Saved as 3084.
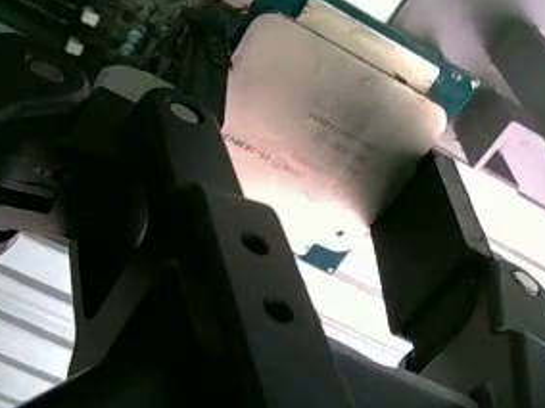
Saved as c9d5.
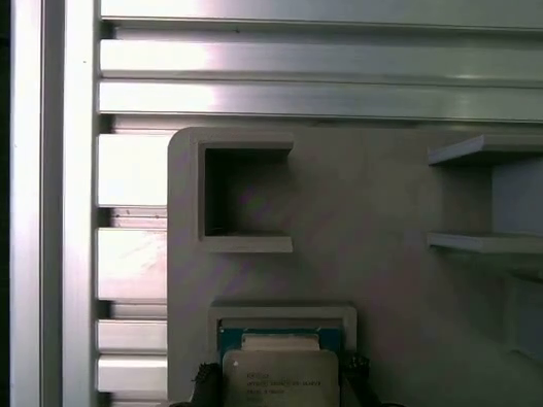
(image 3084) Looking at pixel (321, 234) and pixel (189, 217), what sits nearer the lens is pixel (189, 217).
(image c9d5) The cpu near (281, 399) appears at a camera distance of 14.5 cm.
